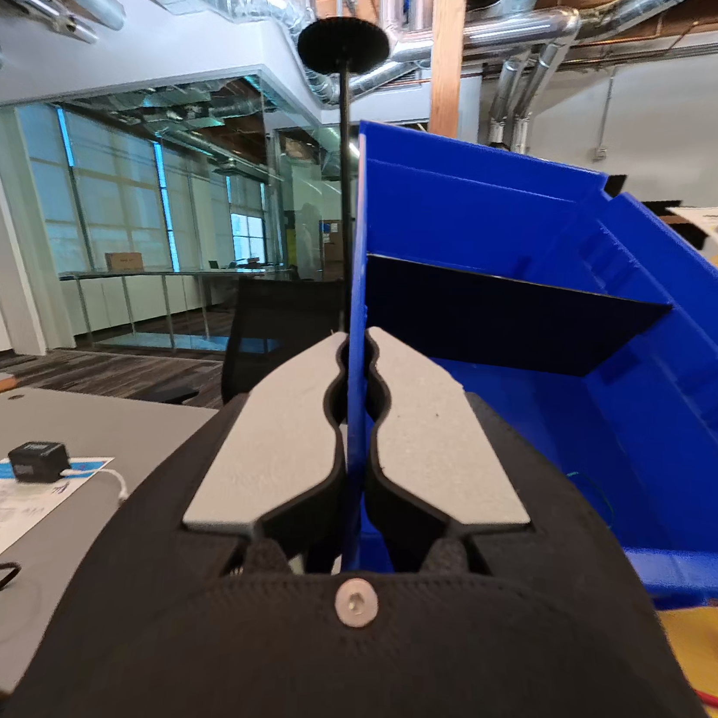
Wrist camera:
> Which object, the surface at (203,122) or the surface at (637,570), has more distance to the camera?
surface at (203,122)
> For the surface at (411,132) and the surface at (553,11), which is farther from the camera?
surface at (553,11)
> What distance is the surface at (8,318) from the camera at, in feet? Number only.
12.5
